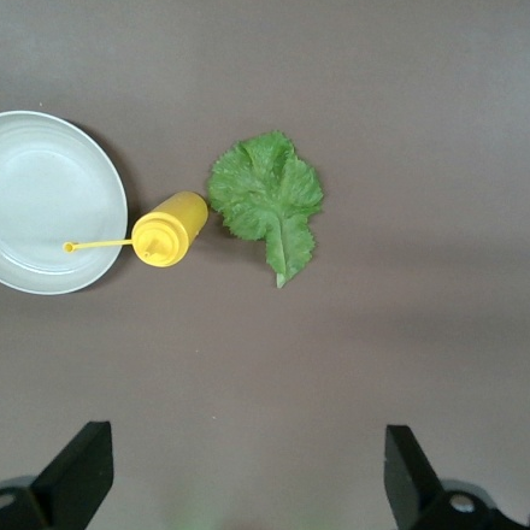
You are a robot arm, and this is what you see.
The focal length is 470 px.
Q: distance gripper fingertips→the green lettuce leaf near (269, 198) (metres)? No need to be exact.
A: 0.37 metres.
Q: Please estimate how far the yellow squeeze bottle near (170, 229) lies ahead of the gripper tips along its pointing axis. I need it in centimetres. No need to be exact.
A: 23 centimetres.
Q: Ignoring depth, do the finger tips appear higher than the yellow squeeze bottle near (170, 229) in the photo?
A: No.
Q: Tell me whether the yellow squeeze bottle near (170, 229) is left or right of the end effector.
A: Left.
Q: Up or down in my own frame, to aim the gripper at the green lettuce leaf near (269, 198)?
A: Up.
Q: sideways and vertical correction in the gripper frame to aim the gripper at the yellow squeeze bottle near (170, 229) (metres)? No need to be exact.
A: 0.08 metres to the left / 0.06 metres up.
